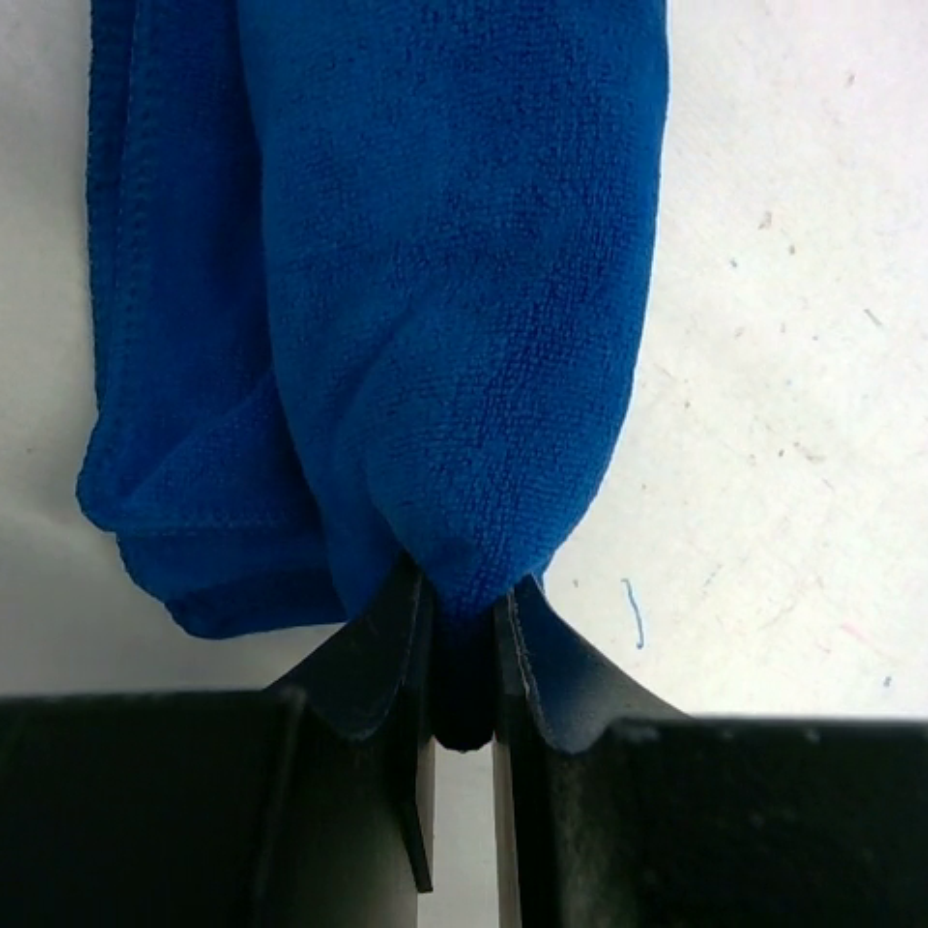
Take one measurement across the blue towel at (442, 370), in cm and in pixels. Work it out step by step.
Real span ≈ 11.0 cm
Edge pixels: (94, 361), (632, 375)
Apparent span = √((632 - 94)² + (375 - 361)²) = 538 px
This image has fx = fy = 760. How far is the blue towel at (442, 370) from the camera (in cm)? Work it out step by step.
Distance from the camera = focal length × real span / apparent span = 760 × 11.0 / 538 = 15.5 cm
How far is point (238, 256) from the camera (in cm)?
17.0
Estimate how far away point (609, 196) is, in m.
0.137
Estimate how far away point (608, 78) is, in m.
0.137
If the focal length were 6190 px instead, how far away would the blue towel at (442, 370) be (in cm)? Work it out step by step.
Distance from the camera = focal length × real span / apparent span = 6190 × 11.0 / 538 = 126.6 cm
